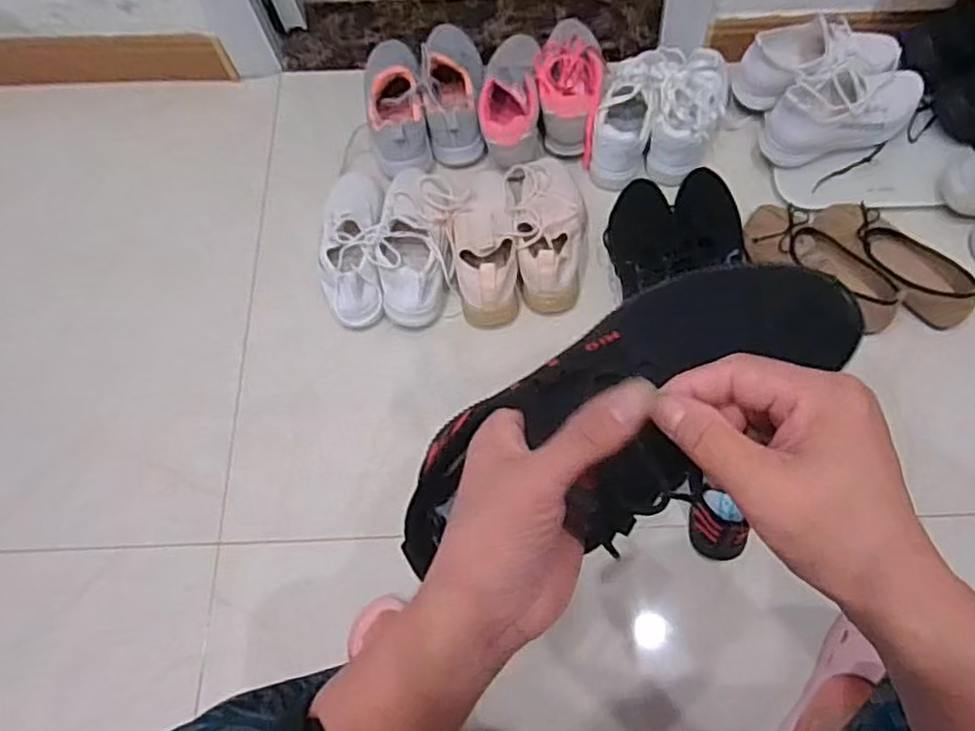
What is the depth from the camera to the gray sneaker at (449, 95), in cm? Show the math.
Edges: (451, 24), (455, 168)
True size across the view ~ 21.8 cm
Size in pixels = sqrt((455 - 451)**2 + (168 - 24)**2) = 144 px
Focal length ~ 680 px
Distance from the camera = focal length * true size / size in pixels = 680 * 21.8 / 144 = 102.9 cm
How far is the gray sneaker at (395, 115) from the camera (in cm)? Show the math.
Edges: (384, 41), (404, 170)
True size across the view ~ 19.7 cm
Size in pixels = sqrt((404 - 384)**2 + (170 - 41)**2) = 131 px
Distance from the camera = focal length * true size / size in pixels = 680 * 19.7 / 131 = 102.3 cm
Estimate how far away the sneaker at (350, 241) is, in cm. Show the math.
Edges: (352, 170), (353, 331)
True size across the view ~ 22.6 cm
Size in pixels = sqrt((353 - 352)**2 + (331 - 170)**2) = 161 px
Distance from the camera = focal length * true size / size in pixels = 680 * 22.6 / 161 = 95.5 cm
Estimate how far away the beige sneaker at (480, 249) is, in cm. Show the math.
Edges: (478, 173), (492, 328)
True size across the view ~ 21.8 cm
Size in pixels = sqrt((492 - 478)**2 + (328 - 173)**2) = 156 px
Distance from the camera = focal length * true size / size in pixels = 680 * 21.8 / 156 = 95.0 cm
